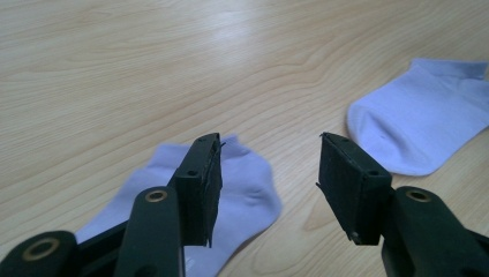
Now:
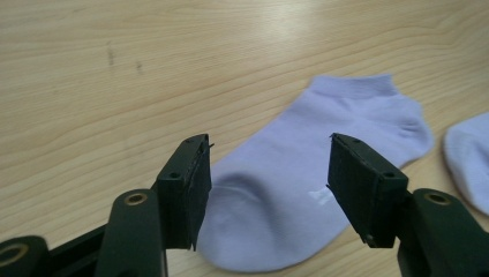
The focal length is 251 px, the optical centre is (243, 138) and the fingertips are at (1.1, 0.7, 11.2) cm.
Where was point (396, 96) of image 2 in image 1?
[247, 156]
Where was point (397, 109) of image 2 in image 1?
[243, 173]
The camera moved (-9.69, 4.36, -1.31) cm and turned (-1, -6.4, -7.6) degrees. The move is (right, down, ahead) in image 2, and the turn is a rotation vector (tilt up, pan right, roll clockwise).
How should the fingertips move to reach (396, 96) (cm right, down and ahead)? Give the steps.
Match in image 1: (247, 156)
Lens distortion: small
Corrected for the turn = (247, 156) rotated by (1, 6.4, 7.6) degrees = (273, 154)
Disparity in x = 273 - 396 = -123 px
Pixels from centre = 273 - 243 = 30 px
Depth = (focal length * move right - pixels from centre * move ahead) / disparity = (251 * (-9.69) - 30 * (-1.31)) / (-123) = (-2432.19 - (-39.3)) / (-123) = -2392.89 / (-123) = 19.5 cm
Right of the camera ≈ 12.1 cm
Down from the camera ≈ -3.3 cm
From the fingertips = (right, down, depth) - fingertips = (12.1, -3.3, 19.5) - (1.1, 0.7, 11.2) = (11.0, -4.0, 8.3) cm
Between the fingers? no
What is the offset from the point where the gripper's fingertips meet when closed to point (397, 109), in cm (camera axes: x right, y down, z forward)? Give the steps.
Match in image 1: (243, 173)
Lens distortion: small
Corrected for the turn = (243, 173) rotated by (1, 6.4, 7.6) degrees = (267, 170)
Disparity in x = 267 - 397 = -130 px
Pixels from centre = 267 - 243 = 24 px
Depth = (focal length * move right - pixels from centre * move ahead) / disparity = (251 * (-9.69) - 24 * (-1.31)) / (-130) = (-2432.19 - (-31.44)) / (-130) = -2400.75 / (-130) = 18.5 cm
Right of the camera ≈ 11.5 cm
Down from the camera ≈ -2.2 cm
From the fingertips = (right, down, depth) - fingertips = (11.5, -2.2, 18.5) - (1.1, 0.7, 11.2) = (10.4, -2.9, 7.3) cm
Between the fingers? no
